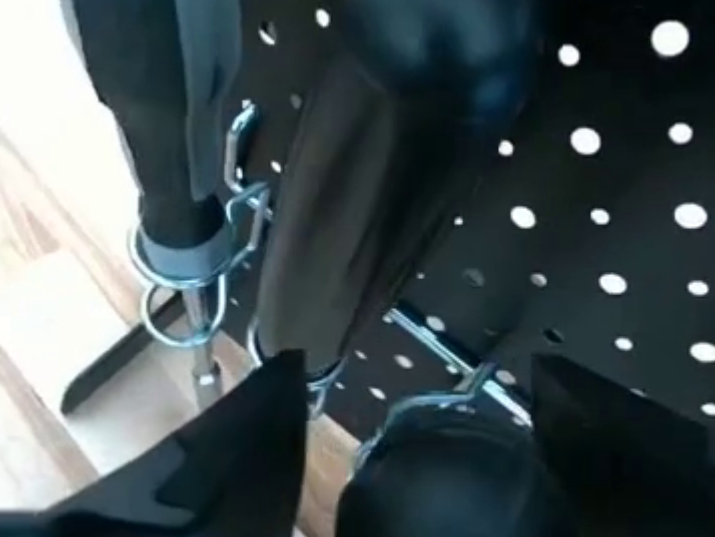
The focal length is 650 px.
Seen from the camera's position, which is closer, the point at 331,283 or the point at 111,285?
the point at 331,283

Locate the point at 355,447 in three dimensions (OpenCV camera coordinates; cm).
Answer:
(-0.1, 7.8, 28.2)

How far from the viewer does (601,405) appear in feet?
0.270

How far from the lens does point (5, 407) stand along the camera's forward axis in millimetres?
249

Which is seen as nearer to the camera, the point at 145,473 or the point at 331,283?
the point at 145,473

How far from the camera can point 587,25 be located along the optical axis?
11.7 centimetres

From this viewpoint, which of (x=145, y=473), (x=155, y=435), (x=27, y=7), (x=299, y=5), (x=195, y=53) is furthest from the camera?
(x=27, y=7)

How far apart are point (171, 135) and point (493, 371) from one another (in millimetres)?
112

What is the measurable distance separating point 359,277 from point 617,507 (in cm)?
5.9

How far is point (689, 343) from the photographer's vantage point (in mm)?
145

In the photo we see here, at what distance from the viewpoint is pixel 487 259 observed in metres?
0.165

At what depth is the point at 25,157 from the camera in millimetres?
313

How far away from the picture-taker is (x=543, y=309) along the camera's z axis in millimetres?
164

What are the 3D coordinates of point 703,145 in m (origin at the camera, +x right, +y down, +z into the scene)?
(0.063, -0.023, 0.118)

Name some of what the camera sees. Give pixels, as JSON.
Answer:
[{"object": "black-handled screwdriver", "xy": [385, 169]}]

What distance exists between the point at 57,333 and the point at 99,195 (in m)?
0.076

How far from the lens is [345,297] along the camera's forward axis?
126mm
